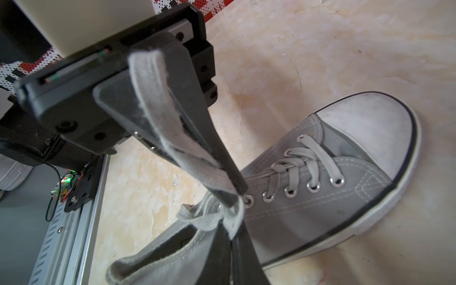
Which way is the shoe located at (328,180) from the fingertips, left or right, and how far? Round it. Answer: right 7 centimetres
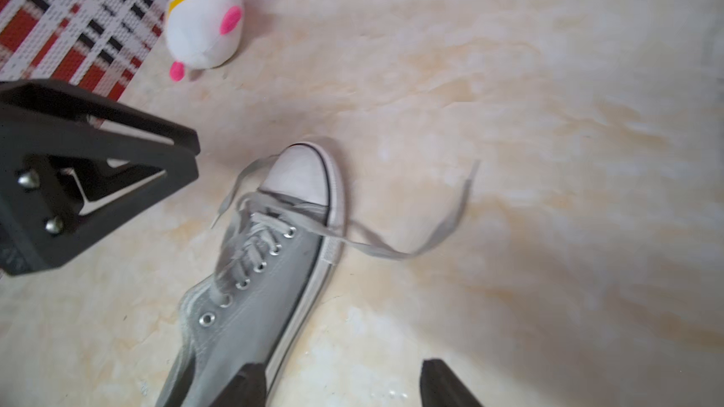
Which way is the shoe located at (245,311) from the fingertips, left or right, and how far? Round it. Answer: left 7 centimetres
